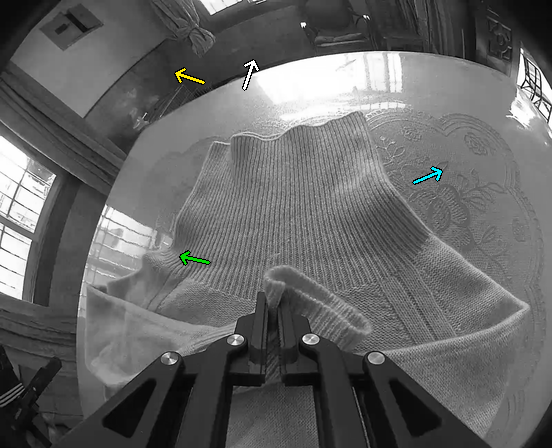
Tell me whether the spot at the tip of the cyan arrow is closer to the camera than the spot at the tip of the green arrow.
Yes

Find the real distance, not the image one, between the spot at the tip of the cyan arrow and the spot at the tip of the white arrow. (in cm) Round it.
About 231 cm

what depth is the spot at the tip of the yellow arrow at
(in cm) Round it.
About 162 cm

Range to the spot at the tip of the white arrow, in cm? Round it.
About 161 cm

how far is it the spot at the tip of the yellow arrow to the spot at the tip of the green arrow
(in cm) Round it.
About 249 cm

